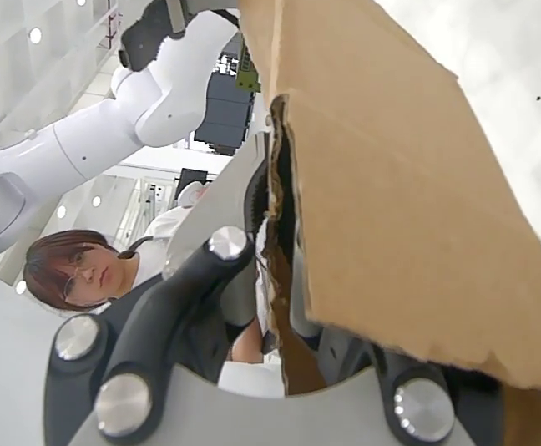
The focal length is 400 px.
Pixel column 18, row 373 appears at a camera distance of 15 inches.
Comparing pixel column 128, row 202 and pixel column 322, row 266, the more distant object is pixel column 128, row 202.
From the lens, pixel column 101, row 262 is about 35 inches away.
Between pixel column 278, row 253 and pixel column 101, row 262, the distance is 34 inches.
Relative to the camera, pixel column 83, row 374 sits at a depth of 3 inches.
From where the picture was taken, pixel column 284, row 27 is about 3 inches away.
